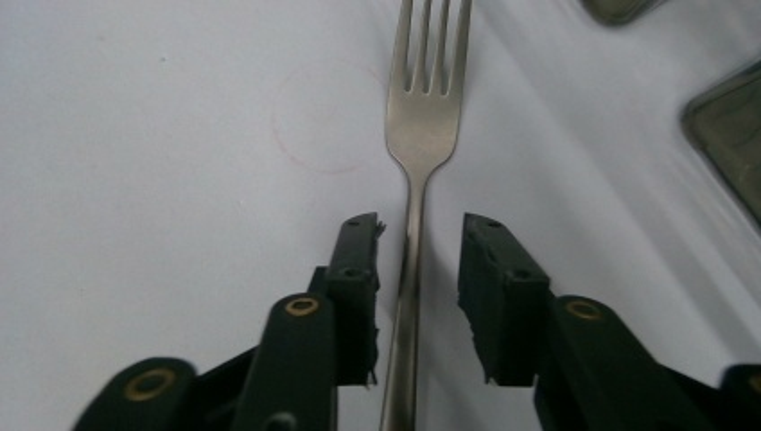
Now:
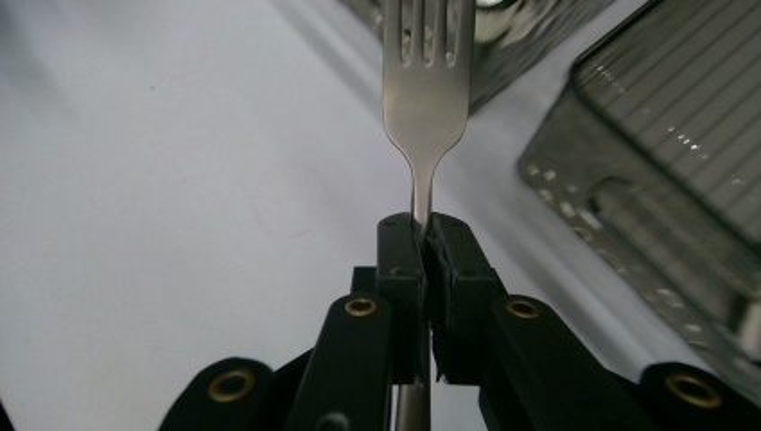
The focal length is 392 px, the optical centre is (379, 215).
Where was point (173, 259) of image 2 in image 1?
[133, 184]
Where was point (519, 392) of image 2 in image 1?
on the gripper
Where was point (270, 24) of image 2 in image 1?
out of view
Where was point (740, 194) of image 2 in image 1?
out of view
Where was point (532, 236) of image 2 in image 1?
[694, 223]
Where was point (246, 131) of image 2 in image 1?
out of view
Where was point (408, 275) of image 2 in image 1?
on the gripper
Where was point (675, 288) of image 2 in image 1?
out of view
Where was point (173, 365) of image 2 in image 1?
[121, 351]
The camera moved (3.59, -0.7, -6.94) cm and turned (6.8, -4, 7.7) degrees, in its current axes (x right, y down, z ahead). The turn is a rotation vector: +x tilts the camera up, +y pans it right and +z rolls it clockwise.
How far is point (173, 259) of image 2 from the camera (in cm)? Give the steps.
In image 1: (133, 184)
Lens distortion: small
With the camera's turn undone = (133, 184) rotated by (-6.8, 4, -7.7) degrees = (170, 261)
Shift in x = 170 − 173 = -3 px, too small to triangulate
Estimated depth ≈ 19.8 cm
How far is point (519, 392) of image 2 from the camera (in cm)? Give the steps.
In image 1: it moves with the camera, so can't triangulate
Estimated depth ≈ 5.5 cm
